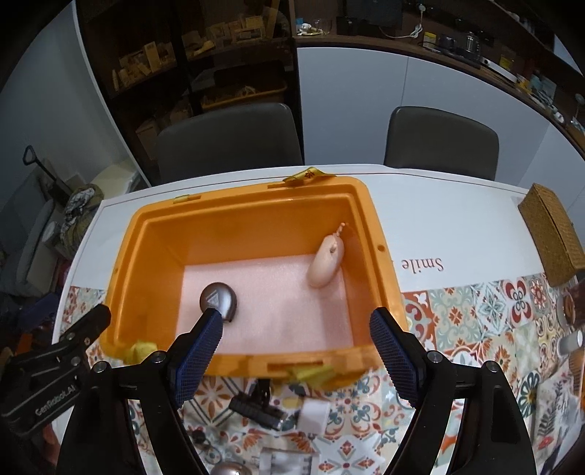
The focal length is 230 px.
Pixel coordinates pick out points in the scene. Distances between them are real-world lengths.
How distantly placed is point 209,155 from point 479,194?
697mm

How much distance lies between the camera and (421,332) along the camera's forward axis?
28.0 centimetres

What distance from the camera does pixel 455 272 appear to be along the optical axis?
32.1 centimetres

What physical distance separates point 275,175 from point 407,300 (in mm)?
361

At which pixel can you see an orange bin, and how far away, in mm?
[123, 256], 210 mm

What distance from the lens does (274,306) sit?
1.017 feet

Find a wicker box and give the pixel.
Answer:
[552, 234]

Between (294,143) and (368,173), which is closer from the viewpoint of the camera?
(368,173)

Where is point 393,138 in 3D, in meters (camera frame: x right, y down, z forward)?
(0.217, -0.253, 0.424)

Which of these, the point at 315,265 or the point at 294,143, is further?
the point at 294,143

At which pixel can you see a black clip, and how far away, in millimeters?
(256,406), 224 millimeters

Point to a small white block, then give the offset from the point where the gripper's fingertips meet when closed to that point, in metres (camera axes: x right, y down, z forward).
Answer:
(313,417), offset (0.020, 0.162, 0.089)

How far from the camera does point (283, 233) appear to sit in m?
0.29

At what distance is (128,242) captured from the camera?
0.22 meters

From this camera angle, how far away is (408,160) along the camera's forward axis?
1.492 ft

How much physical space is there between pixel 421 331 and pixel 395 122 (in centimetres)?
42.1

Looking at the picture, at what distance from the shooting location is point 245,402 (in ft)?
0.75

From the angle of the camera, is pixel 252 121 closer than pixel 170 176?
Yes

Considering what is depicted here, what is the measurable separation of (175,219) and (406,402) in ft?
1.28

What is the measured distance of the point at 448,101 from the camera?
615mm

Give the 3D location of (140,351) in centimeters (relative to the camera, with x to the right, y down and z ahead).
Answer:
(-13.3, 8.6, 14.6)
